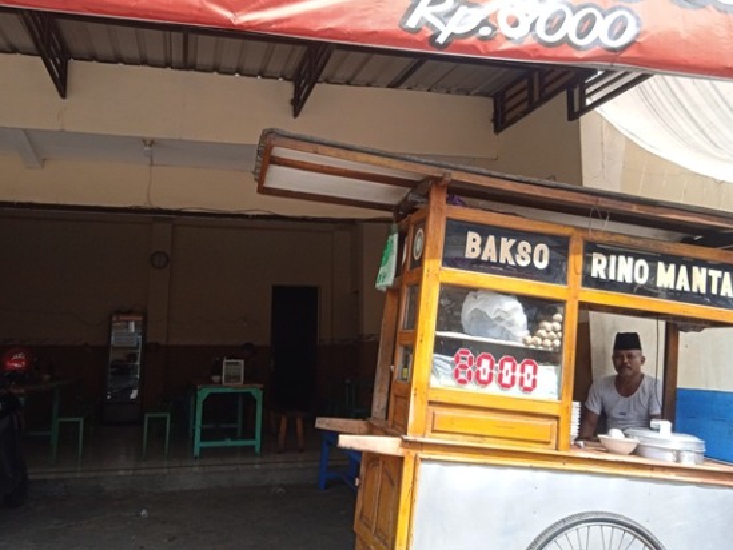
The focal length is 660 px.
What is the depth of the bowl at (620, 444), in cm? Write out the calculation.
Endpoints: (598, 438), (637, 444)
Real size ≈ 16.1 cm
Size in the image = sqrt((637 - 598)^2 + (444 - 438)^2) = 39 px
Distance = focal length * real size / size in the image = 660 * 16.1 / 39 = 272.5 cm
